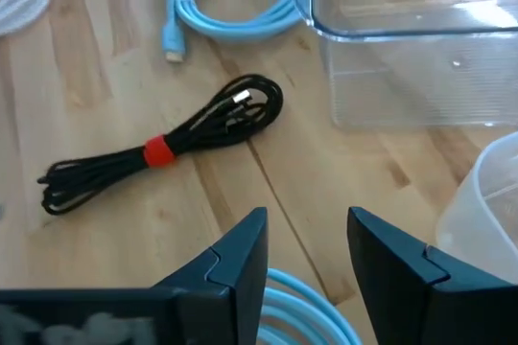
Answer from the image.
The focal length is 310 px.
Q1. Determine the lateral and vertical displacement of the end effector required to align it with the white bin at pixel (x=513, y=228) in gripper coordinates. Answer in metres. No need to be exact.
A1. right 0.13 m, down 0.05 m

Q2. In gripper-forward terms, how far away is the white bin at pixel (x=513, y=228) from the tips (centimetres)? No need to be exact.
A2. 7 cm

